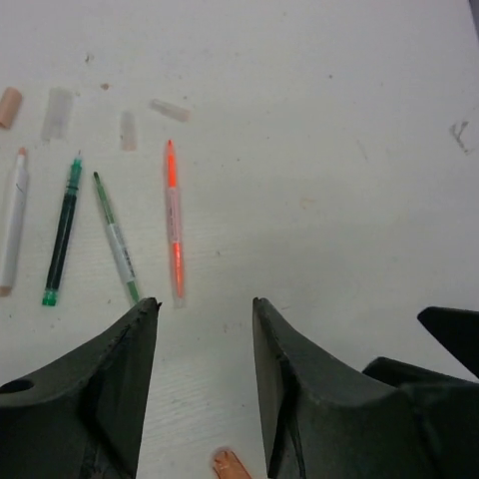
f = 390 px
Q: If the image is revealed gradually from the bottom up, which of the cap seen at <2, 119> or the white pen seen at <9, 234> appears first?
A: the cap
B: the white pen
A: B
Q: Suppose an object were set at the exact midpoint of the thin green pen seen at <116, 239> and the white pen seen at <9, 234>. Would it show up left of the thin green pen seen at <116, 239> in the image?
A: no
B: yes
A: B
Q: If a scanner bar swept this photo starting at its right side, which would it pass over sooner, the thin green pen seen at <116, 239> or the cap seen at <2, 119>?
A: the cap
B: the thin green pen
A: B
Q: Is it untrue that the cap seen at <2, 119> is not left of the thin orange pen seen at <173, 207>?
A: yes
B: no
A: A
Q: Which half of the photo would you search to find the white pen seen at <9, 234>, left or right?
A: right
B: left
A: B
